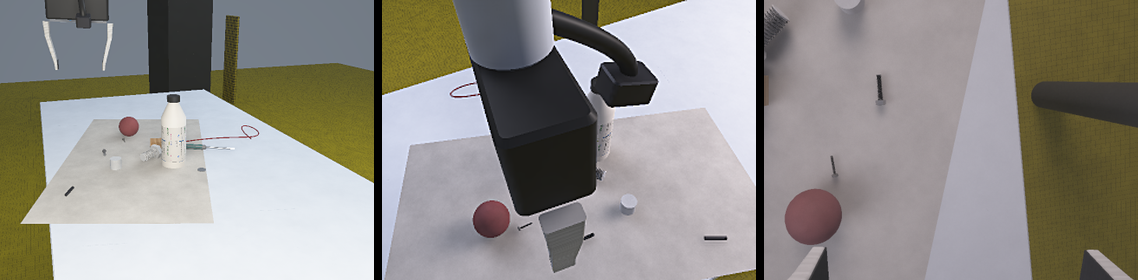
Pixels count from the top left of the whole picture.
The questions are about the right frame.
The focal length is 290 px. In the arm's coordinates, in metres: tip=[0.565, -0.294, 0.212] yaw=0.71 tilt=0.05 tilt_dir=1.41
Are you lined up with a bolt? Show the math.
Bolt: pixel (879, 92)
Spot straight below the gripper: (922, 151)
Error right in the picture ~ -0.045 m
Error up in the picture ~ 0.065 m
Picture right, in the arm's axes = (cos(yaw), sin(yaw)) = (cos(0.71), sin(0.71)) = (0.758, 0.652)
Picture up, in the arm's axes = (-sin(yaw), cos(yaw)) = (-0.652, 0.758)
Move = error right * picture right + error up * picture up = -0.045 * (0.758, 0.652) + 0.065 * (-0.652, 0.758) = (-0.076, 0.020) m
Goal = tip + move = (0.565, -0.294) + (-0.076, 0.020) = (0.489, -0.274) m
Distance to move = sqrt((-0.076)**2 + 0.020**2) = 0.079 m
Lined up (within 0.02 m)? 0.079 >= 0.02, so no
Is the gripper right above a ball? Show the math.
Ball: pixel (813, 216)
Spot straight below the gripper: (922, 151)
Error right in the picture ~ -0.107 m
Error up in the picture ~ -0.051 m
Picture right, in the arm's axes = (cos(yaw), sin(yaw)) = (cos(0.71), sin(0.71)) = (0.758, 0.652)
Picture up, in the arm's axes = (-sin(yaw), cos(yaw)) = (-0.652, 0.758)
Move = error right * picture right + error up * picture up = -0.107 * (0.758, 0.652) + (-0.051) * (-0.652, 0.758) = (-0.048, -0.108) m
Goal = tip + move = (0.565, -0.294) + (-0.048, -0.108) = (0.517, -0.402) m
Distance to move = sqrt((-0.048)**2 + (-0.108)**2) = 0.118 m
Lined up (within 0.02 m)? 0.118 >= 0.02, so no
